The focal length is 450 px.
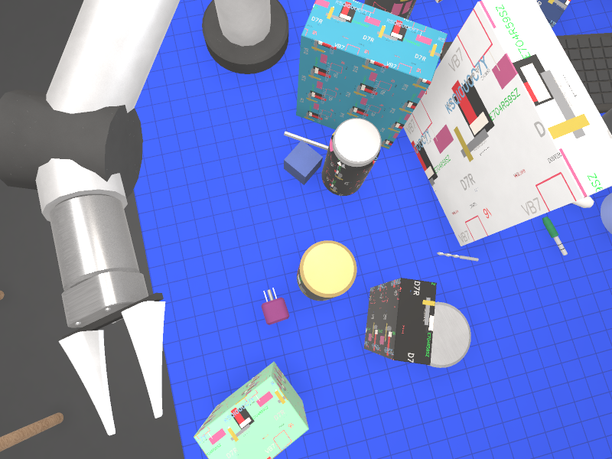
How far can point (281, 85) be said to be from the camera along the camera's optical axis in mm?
690

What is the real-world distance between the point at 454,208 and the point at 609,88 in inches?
12.94

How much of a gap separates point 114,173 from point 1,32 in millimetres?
1368

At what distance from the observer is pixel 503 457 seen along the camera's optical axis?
604mm

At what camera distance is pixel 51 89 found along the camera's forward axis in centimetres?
42.0

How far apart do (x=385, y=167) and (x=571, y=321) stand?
34.3cm

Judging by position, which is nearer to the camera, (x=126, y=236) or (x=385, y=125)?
(x=126, y=236)

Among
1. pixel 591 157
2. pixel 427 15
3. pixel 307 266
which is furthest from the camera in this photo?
pixel 427 15

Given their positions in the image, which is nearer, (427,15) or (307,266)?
(307,266)

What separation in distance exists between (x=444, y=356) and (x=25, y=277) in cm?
119.4

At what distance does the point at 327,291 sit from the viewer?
513 millimetres

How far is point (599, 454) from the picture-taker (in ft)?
2.004

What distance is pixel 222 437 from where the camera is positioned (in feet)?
1.462

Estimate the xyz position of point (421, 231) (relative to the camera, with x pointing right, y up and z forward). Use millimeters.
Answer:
(168, -3, 657)

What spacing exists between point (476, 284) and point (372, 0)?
44.0cm

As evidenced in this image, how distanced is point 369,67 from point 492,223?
0.235 meters

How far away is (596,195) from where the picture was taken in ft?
2.234

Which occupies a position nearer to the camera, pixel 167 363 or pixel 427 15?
pixel 167 363

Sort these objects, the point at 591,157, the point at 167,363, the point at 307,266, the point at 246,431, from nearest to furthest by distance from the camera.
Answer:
the point at 591,157 → the point at 246,431 → the point at 307,266 → the point at 167,363

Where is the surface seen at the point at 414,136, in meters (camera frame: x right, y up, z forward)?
(0.158, 0.136, 0.661)

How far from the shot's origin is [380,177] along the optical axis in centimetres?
67.0

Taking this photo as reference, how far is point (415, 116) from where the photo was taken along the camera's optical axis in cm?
63.2

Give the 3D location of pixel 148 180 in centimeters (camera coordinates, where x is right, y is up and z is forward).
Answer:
(-22.7, 7.1, 65.1)
